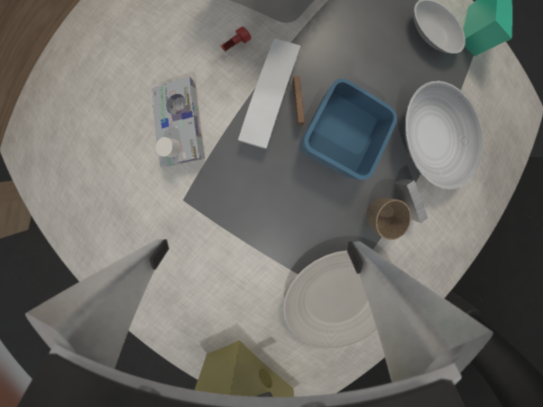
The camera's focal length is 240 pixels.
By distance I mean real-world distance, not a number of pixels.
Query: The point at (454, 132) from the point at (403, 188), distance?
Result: 13.7 centimetres
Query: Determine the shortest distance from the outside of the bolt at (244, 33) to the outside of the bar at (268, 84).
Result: 3.1 centimetres
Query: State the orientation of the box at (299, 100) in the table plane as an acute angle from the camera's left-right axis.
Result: 85 deg
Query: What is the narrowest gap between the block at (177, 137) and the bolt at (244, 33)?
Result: 5.5 centimetres
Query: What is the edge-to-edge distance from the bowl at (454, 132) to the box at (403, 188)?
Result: 1.2 centimetres
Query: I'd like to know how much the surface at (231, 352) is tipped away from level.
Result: 90 deg
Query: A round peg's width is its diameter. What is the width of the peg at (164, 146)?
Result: 2.2 centimetres
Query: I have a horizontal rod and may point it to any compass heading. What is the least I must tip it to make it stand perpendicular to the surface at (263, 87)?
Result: 90 deg
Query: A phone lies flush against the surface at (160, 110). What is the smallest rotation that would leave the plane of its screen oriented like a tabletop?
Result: 0 deg
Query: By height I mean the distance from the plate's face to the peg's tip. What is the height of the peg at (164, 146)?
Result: 2.5 centimetres
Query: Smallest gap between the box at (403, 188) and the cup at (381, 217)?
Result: 1.2 centimetres
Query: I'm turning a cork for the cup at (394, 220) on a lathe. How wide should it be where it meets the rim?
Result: 4.6 centimetres
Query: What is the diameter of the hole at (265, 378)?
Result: 3.7 centimetres
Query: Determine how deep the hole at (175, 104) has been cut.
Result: 1.6 centimetres
